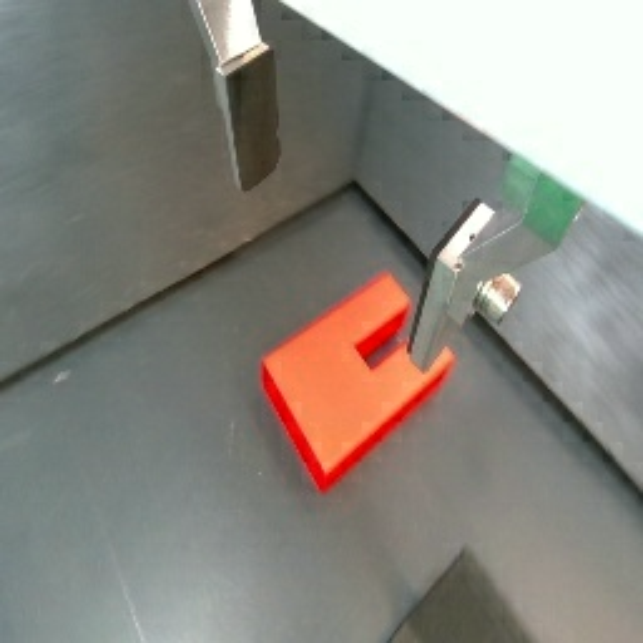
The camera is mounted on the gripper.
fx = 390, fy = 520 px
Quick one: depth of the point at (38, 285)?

Roughly 9.0in.

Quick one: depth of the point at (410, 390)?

Roughly 8.9in.

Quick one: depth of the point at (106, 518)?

Roughly 7.9in.

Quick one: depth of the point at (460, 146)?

Roughly 11.6in.

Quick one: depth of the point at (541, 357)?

Roughly 10.1in.

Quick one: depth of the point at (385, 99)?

Roughly 12.9in.

